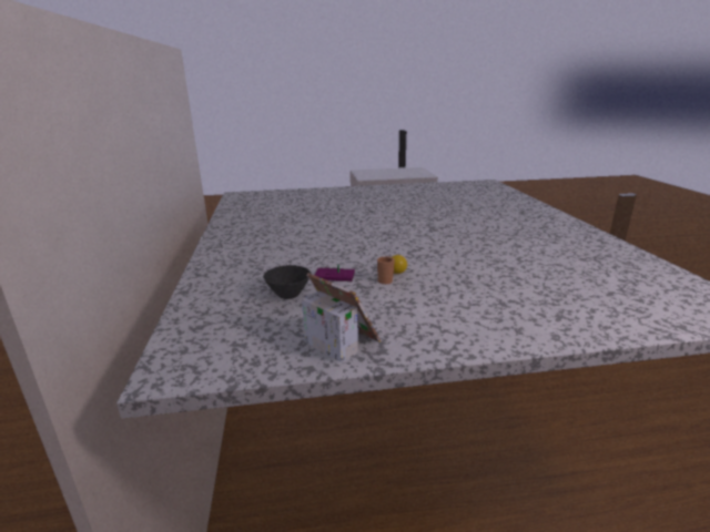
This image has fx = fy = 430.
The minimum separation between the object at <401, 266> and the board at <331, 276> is 3 inches.
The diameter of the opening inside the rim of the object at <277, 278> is 3 inches.
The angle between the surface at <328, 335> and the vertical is 0 degrees.
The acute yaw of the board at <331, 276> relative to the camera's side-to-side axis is 7 degrees.
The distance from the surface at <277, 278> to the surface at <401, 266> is 10 inches.
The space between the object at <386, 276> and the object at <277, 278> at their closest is 5 inches.
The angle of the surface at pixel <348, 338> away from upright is 0 degrees.
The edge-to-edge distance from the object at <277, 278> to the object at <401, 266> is 7 inches.
